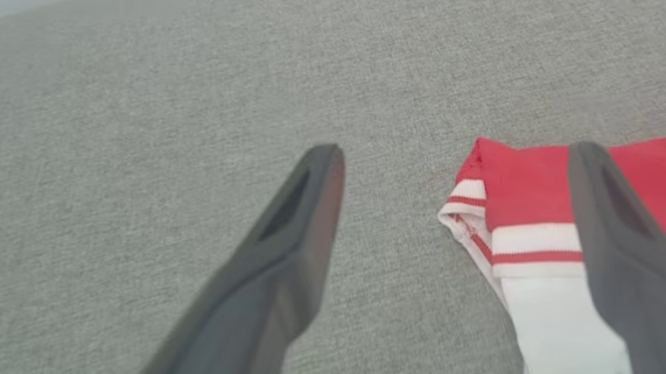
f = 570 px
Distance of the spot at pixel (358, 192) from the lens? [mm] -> About 250mm.
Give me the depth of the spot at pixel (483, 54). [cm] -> About 28.2cm.
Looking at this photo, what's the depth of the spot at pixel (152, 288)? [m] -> About 0.250m.
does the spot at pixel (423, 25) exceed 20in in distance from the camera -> Nope.
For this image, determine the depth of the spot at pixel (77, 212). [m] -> About 0.286m.
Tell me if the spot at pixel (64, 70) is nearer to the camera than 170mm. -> Nope.
